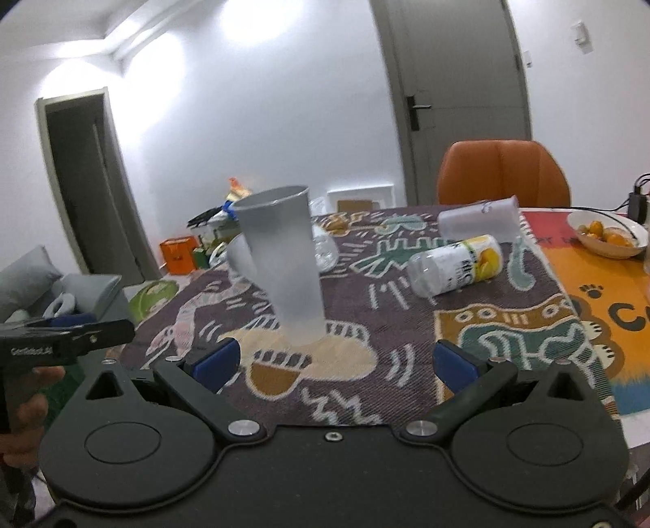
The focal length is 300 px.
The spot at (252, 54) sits 1.68 m from the camera.
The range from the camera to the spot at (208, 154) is 2.15 m.
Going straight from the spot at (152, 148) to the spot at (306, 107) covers 1.55 m.
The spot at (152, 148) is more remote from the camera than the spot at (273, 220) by 1.97 m.
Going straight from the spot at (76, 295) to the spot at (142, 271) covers 1.42 m.
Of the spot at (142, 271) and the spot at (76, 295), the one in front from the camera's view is the spot at (76, 295).
